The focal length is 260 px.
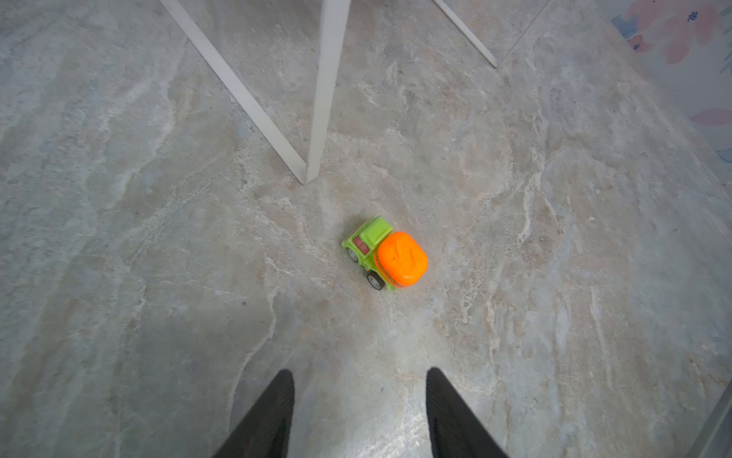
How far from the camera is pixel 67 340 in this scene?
0.125m

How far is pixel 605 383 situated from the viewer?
0.206m

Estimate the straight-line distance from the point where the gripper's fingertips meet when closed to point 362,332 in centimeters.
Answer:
7.1

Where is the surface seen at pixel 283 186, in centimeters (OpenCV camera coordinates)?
(-5.4, -3.2, 18.3)

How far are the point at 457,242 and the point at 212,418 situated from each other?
192mm

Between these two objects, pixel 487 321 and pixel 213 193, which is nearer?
pixel 213 193

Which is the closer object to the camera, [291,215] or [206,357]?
[206,357]

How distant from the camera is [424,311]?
182 mm

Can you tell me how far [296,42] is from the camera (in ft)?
0.764

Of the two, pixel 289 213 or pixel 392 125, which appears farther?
pixel 392 125

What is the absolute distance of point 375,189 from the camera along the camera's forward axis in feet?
0.670

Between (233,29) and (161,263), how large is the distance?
0.626ft

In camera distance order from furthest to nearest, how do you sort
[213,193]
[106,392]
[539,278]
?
[539,278], [213,193], [106,392]

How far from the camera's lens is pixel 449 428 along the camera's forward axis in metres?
0.070

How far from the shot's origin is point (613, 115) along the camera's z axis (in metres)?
0.357

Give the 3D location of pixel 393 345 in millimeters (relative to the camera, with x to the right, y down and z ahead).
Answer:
(22, 68, 168)

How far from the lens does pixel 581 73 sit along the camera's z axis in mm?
371

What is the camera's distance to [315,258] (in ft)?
0.564

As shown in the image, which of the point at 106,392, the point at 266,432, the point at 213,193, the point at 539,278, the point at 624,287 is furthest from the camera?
the point at 624,287

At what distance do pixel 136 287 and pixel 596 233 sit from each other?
1.270ft

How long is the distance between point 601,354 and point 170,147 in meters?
0.362

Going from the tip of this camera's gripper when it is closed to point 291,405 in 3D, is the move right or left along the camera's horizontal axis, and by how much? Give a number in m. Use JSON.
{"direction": "left", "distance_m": 0.023}

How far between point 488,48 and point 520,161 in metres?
0.157

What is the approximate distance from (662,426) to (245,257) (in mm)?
347

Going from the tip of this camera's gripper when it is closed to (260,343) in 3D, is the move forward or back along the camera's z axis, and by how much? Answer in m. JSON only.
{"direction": "forward", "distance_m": 0.053}

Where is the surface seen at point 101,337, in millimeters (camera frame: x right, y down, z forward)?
(-130, 49, 129)

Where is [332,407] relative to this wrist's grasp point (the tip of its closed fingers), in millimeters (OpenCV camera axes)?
(-15, 42, 53)
